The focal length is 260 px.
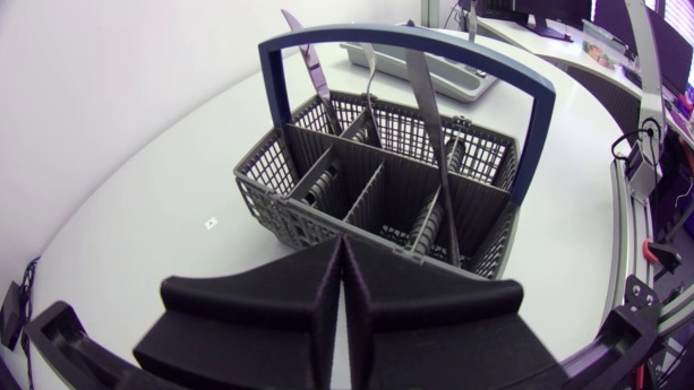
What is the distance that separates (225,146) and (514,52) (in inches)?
35.44

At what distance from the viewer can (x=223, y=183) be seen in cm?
36.8

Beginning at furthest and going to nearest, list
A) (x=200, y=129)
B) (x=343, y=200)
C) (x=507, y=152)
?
(x=200, y=129) → (x=343, y=200) → (x=507, y=152)

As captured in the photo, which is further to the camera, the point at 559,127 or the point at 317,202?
the point at 559,127

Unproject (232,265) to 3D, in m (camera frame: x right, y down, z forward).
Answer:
(-0.136, 0.087, 0.279)

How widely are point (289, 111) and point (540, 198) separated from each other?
0.346 meters

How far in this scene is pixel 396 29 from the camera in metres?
0.117

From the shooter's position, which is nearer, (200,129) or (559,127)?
(559,127)

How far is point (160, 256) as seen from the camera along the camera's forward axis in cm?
29.0

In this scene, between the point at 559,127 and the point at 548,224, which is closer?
the point at 548,224

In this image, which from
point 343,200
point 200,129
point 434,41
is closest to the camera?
point 434,41

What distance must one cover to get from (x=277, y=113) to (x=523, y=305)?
0.321m

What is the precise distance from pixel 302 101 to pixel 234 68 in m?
0.284

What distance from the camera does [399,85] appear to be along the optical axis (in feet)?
1.641

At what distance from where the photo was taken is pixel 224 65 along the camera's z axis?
0.566 meters

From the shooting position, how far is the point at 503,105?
0.430 metres

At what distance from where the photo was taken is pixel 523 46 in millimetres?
687

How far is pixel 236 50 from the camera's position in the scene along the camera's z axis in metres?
0.566

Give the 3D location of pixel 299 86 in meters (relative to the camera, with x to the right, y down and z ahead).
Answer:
(-0.108, -0.247, 0.541)

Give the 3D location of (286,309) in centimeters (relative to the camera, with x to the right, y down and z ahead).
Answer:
(-1.0, 1.9, 3.8)

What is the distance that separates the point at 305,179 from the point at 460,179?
0.121m

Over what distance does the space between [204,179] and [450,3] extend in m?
1.620

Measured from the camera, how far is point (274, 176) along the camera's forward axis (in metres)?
0.255
